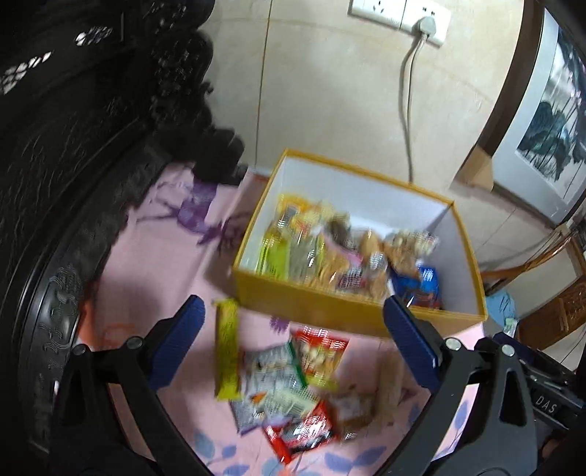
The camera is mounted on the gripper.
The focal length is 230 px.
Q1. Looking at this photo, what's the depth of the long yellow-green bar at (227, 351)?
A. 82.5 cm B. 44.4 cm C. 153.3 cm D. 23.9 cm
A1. D.

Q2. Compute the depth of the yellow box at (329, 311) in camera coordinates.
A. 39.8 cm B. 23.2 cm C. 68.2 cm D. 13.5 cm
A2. B.

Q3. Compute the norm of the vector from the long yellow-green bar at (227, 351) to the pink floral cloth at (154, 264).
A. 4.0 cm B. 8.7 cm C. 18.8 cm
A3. C.

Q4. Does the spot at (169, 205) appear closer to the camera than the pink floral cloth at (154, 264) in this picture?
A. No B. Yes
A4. A.

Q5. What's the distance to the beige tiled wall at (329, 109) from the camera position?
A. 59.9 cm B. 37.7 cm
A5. B.

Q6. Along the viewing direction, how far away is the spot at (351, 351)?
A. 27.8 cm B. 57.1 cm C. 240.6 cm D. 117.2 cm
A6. A.

